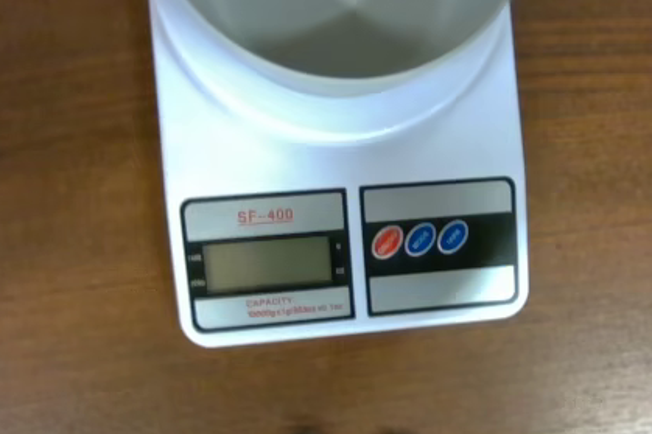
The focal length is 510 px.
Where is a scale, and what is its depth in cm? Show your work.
Location: (347, 179)
Opposite edges: (163, 172), (522, 144)
Size in the image = sqrt((522 - 163)**2 + (172 - 144)**2) = 360 px
Actual size ~ 15.2 cm
Depth = focal length * actual size / size in the image = 510 * 15.2 / 360 = 21.5 cm
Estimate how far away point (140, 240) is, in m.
0.22
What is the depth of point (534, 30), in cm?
24.6
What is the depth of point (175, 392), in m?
0.23
